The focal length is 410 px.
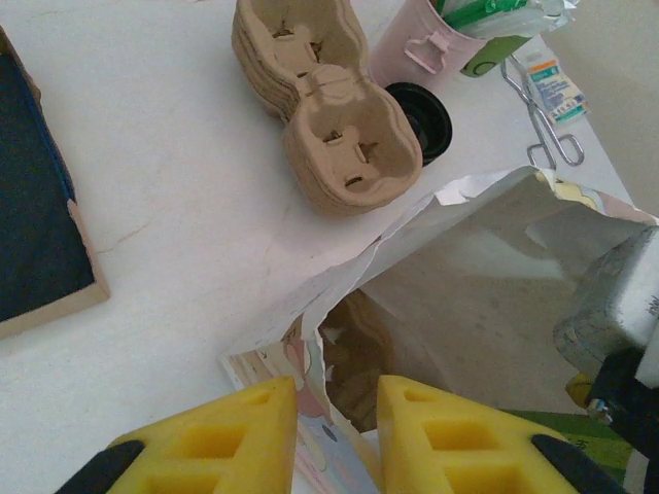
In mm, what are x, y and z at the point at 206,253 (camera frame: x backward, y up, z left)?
(-344, -6, 105)

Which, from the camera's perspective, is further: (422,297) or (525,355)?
(422,297)

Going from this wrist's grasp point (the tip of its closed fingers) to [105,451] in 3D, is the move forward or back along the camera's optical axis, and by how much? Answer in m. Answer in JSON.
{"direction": "back", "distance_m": 0.032}

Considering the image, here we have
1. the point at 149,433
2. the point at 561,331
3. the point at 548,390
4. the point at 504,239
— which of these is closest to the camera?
the point at 149,433

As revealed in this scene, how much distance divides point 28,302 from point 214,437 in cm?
27.4

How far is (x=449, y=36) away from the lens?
37.3 cm

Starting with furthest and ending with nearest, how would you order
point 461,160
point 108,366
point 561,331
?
point 461,160, point 108,366, point 561,331

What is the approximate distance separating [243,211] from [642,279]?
0.31 meters

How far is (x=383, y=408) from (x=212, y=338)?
0.880ft

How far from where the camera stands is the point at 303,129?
320 mm

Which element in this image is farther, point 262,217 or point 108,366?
point 262,217

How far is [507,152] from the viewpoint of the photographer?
1.708 ft

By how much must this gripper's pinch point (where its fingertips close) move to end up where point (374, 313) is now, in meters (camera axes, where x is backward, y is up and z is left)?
(-0.252, -0.022, -0.036)

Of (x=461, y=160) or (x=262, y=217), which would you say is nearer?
(x=262, y=217)

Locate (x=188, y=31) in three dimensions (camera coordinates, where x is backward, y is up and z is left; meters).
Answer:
(-0.396, 0.212, 0.139)

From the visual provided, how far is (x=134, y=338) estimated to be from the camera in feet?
1.00

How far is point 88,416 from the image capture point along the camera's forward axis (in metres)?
0.28

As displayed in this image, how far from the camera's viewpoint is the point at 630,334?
9.1 cm

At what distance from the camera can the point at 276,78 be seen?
0.33m

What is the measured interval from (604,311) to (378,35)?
0.48m

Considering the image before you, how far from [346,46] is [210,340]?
283mm

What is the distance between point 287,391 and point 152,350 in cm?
26.3

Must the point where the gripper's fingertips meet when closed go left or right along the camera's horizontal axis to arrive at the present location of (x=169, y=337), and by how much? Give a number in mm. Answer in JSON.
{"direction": "left", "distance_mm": 127}

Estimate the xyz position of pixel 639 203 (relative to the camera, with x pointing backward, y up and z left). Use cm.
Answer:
(-64.6, 7.0, -50.0)

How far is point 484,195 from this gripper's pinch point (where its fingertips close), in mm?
77

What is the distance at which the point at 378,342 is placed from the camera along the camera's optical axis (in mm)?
339

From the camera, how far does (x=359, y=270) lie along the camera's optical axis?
0.12 meters
